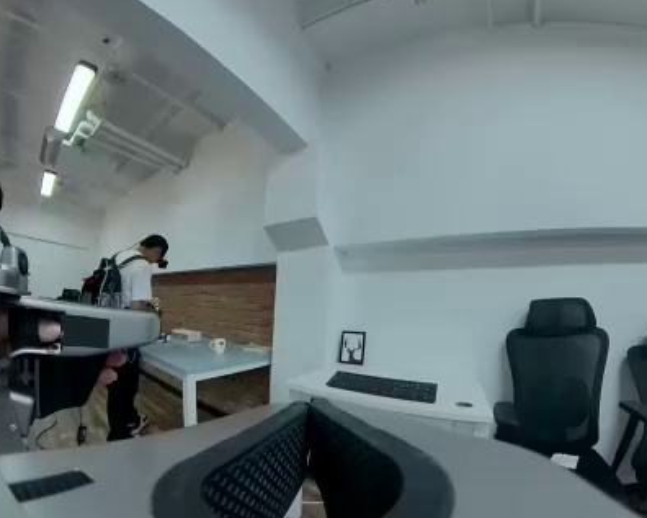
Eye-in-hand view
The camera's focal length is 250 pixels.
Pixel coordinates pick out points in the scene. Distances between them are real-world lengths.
- dist the spot at (x=237, y=131) to the spot at (x=196, y=255)?
- roughly 133 cm
- Work out how far the spot at (x=394, y=283) is from the spot at (x=167, y=422).
- Around 216 cm.
- Is the spot at (x=394, y=283) less than 70 cm from the camera? Yes or no?
- No
- The spot at (x=479, y=415) or the spot at (x=237, y=131), farther from camera?
- Farther: the spot at (x=237, y=131)
- Between the spot at (x=422, y=368) and the spot at (x=196, y=255), what's closest to the camera?
- The nearer one is the spot at (x=422, y=368).
- how far away is the spot at (x=479, y=415) from the spot at (x=388, y=188)
- Estimated: 119 cm.
